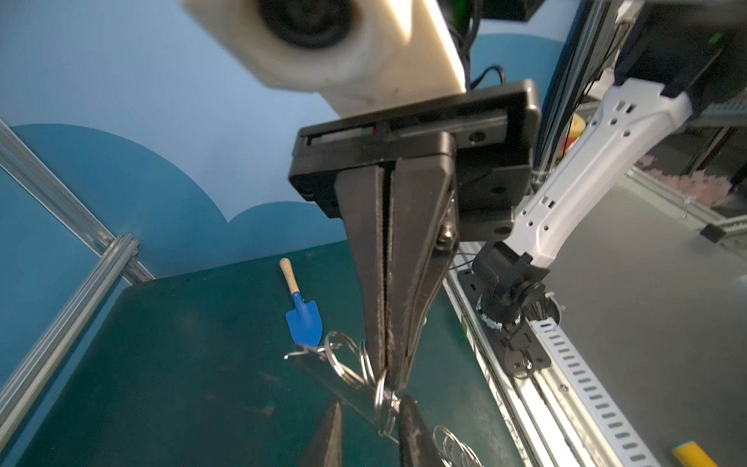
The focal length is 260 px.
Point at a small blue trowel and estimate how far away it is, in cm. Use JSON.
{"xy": [304, 319], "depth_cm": 49.0}
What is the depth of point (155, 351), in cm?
48.8
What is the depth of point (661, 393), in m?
0.361
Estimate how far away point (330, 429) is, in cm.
7.5
